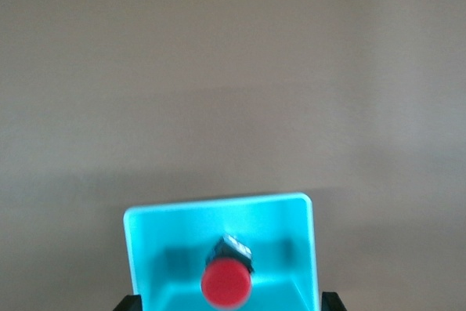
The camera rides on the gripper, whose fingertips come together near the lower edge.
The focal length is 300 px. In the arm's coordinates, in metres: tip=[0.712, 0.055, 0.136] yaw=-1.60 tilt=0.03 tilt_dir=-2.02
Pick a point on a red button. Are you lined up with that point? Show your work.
Red button: pixel (226, 281)
Spot straight below the gripper: (239, 232)
Offset right in the picture: about -0.009 m
Offset up in the picture: about -0.018 m
Picture right, in the arm's axes = (cos(yaw), sin(yaw)) = (cos(-1.60), sin(-1.60)) = (-0.029, -1.000)
Picture up, in the arm's axes = (-sin(yaw), cos(yaw)) = (1.000, -0.029)
Move = offset right * picture right + offset up * picture up = -0.009 * (-0.029, -1.000) + (-0.018) * (1.000, -0.029) = (-0.018, 0.010) m
New position = tip + move = (0.712, 0.055) + (-0.018, 0.010) = (0.694, 0.065) m
Distance to move = sqrt((-0.018)^2 + 0.010^2) = 0.021 m
Lined up (within 0.02 m)? 0.021 >= 0.02, so no
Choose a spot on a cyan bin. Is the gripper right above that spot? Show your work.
Cyan bin: pixel (141, 252)
Spot straight below the gripper: (239, 232)
Offset right in the picture: about -0.082 m
Offset up in the picture: about 0.000 m
Picture right, in the arm's axes = (cos(yaw), sin(yaw)) = (cos(-1.60), sin(-1.60)) = (-0.029, -1.000)
Picture up, in the arm's axes = (-sin(yaw), cos(yaw)) = (1.000, -0.029)
Move = offset right * picture right + offset up * picture up = -0.082 * (-0.029, -1.000) + 0.000 * (1.000, -0.029) = (0.002, 0.082) m
New position = tip + move = (0.712, 0.055) + (0.002, 0.082) = (0.714, 0.137) m
Distance to move = sqrt(0.002^2 + 0.082^2) = 0.082 m
Lined up (within 0.02 m)? 0.082 >= 0.02, so no
